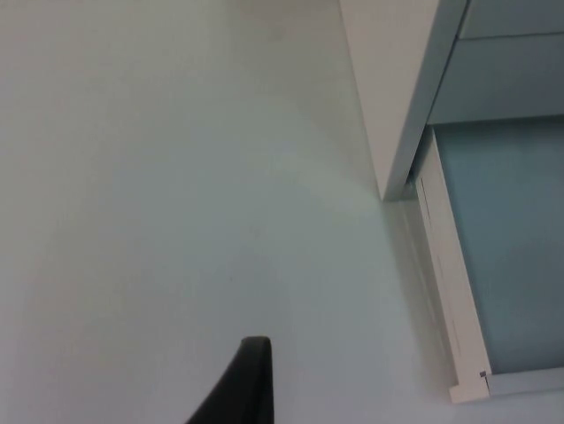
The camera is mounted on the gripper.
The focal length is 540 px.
Input: Estimate how far the spot at pixel x=165, y=184 lies from the spot at pixel x=365, y=223 in the physical scene. Round it. Say it as you would aloud.
Output: seventeen centimetres
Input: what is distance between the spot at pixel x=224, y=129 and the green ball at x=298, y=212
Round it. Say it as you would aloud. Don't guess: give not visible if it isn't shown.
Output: not visible
Input: Is the spot at pixel x=147, y=352 or the white table at x=175, y=177 the nearer one? Don't guess: give not visible if it isn't shown.
Output: the spot at pixel x=147, y=352
